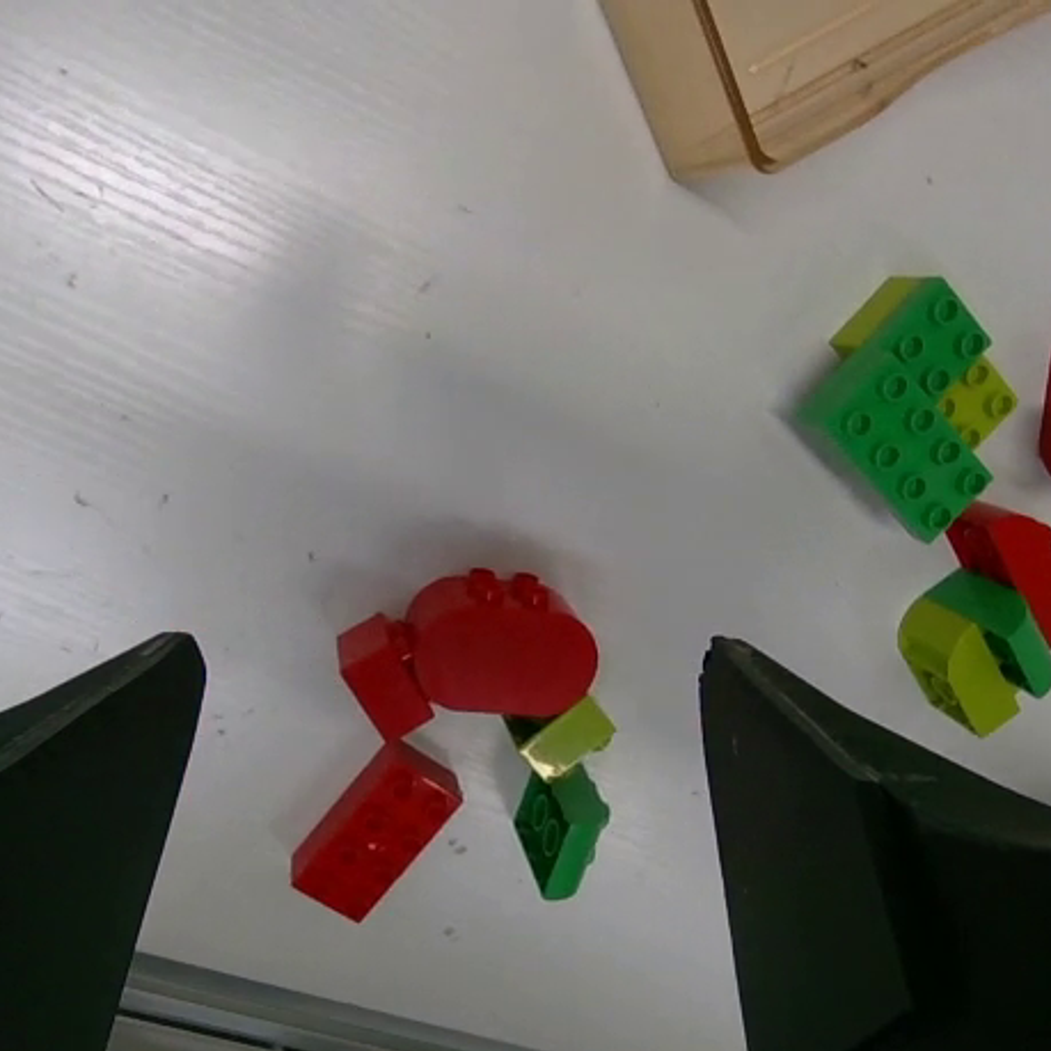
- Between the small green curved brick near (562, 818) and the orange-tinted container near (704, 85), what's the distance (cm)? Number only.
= 23.6
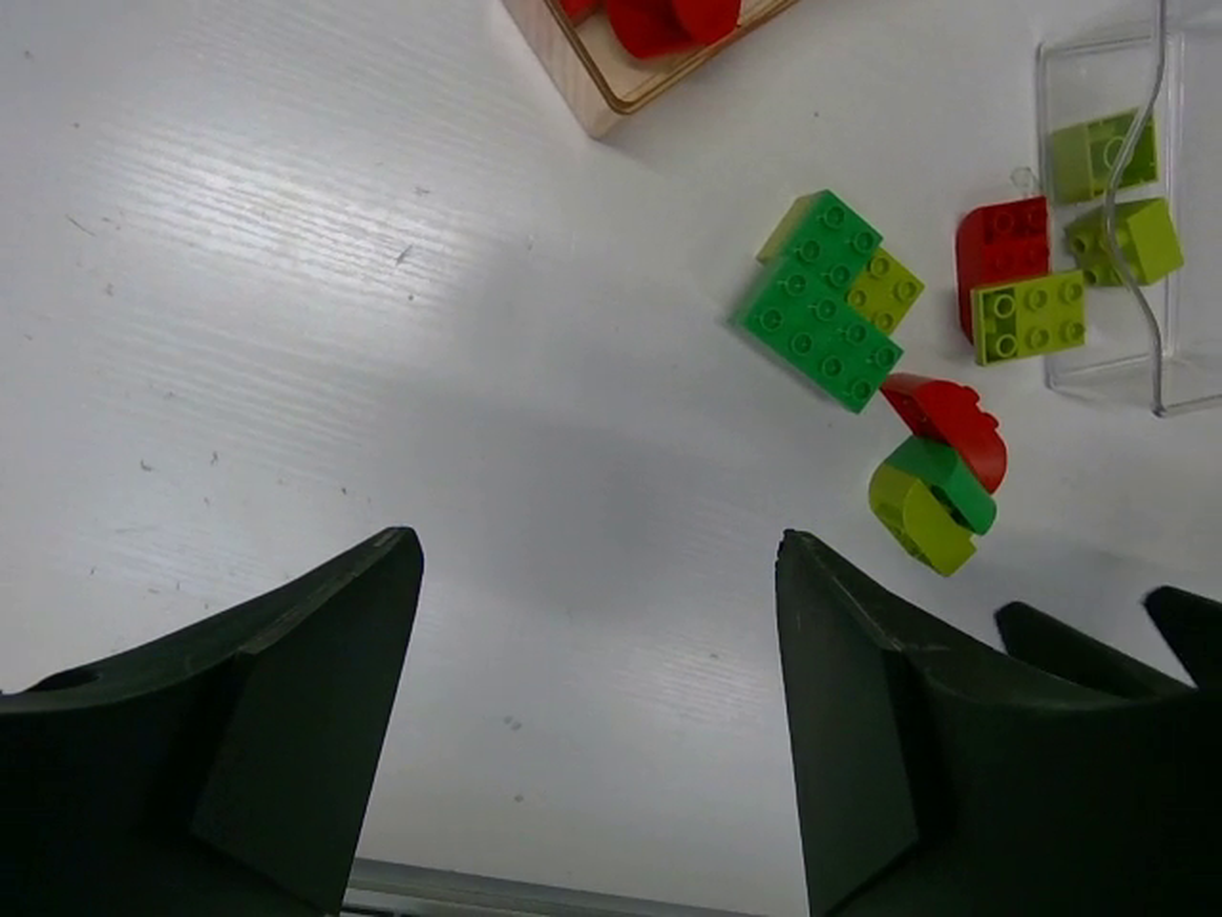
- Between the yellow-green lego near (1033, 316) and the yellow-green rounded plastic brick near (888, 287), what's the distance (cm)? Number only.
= 6.0
